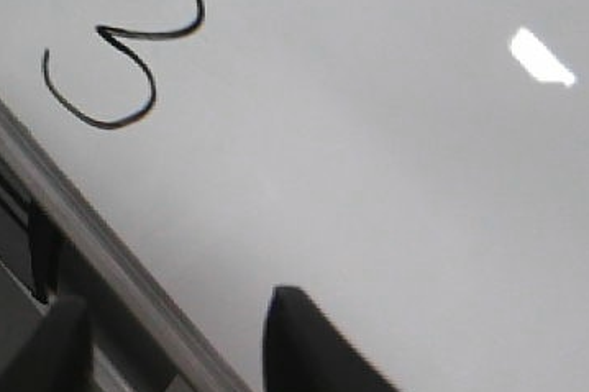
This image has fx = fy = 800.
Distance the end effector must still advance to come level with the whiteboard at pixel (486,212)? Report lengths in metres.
0.150 metres
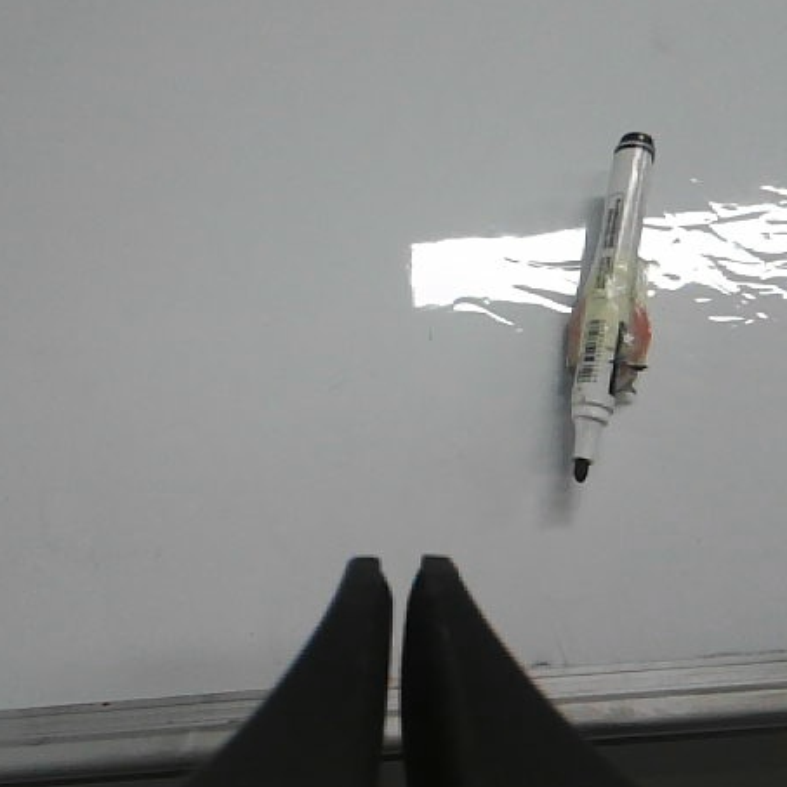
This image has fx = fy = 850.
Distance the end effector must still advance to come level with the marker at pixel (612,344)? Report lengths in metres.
0.182 metres
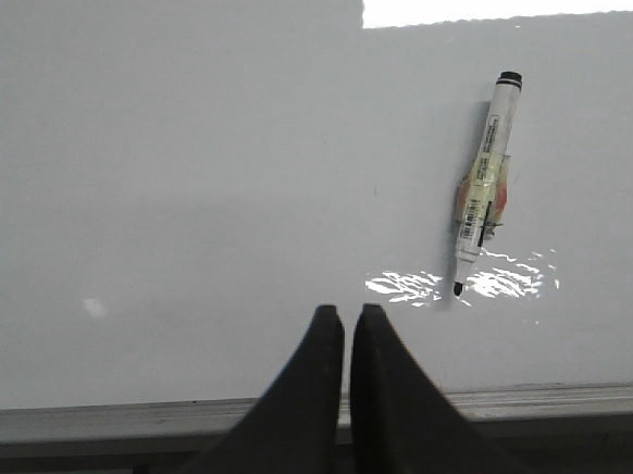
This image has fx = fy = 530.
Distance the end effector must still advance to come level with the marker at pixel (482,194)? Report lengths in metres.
0.194 metres
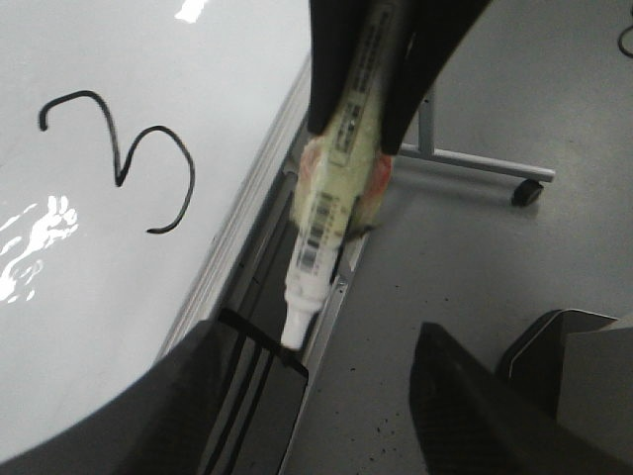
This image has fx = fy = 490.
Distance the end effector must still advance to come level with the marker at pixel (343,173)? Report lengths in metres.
0.036 metres
